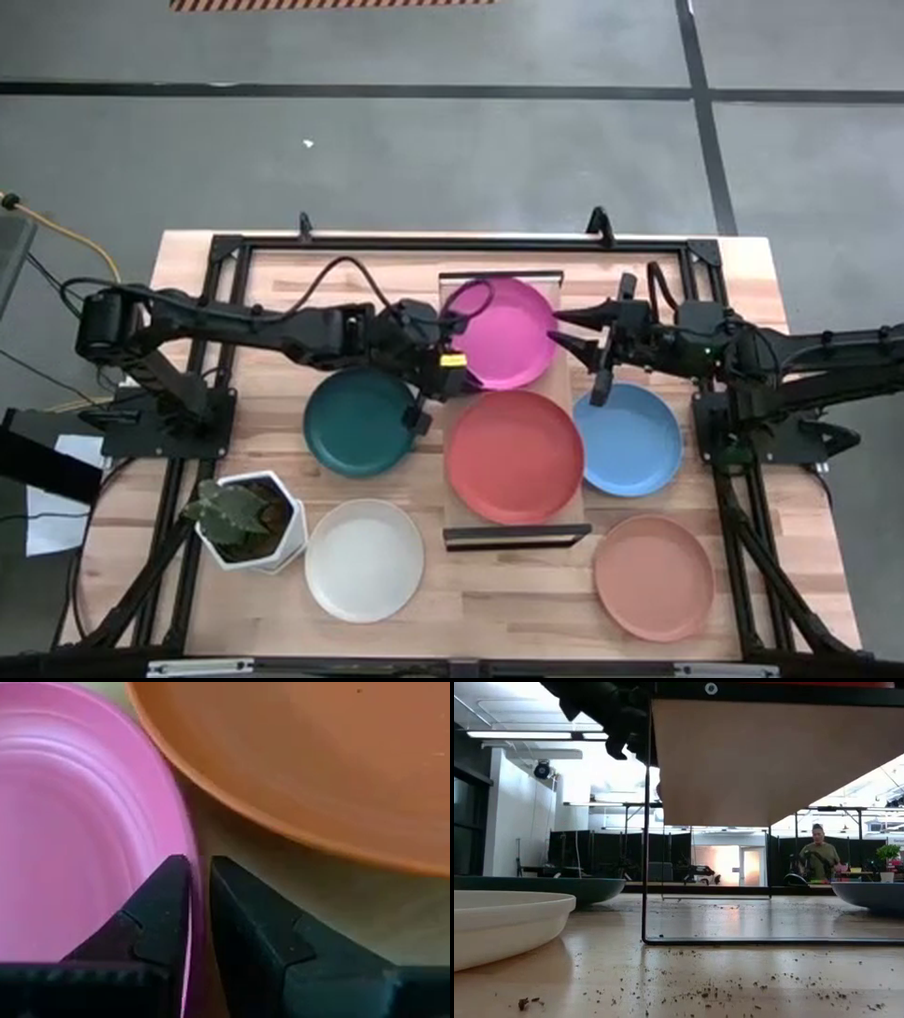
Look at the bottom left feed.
To bring the tool in line with the coral plate at (379, 700), nudge it right.
Depth-wise, along the approach, the coral plate at (379, 700) lies in front of the fingers by four centimetres.
Judging by the wrist camera, the tool tip reaches alignment with the coral plate at (379, 700) by moving up.
